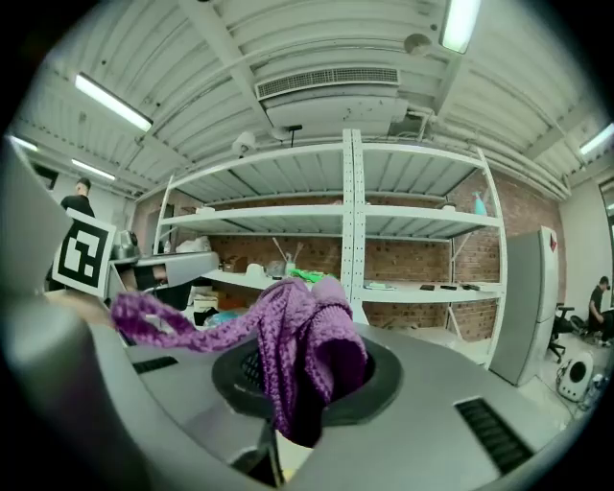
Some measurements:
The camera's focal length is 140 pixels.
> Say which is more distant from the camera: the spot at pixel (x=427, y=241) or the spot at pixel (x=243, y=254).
The spot at pixel (x=243, y=254)
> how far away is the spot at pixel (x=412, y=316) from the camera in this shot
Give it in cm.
112.8 cm
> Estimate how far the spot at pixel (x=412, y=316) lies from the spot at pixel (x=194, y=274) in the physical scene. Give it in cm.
160.8 cm
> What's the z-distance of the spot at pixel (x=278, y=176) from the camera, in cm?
117.9 cm
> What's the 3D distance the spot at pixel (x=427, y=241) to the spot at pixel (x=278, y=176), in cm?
150.1 cm
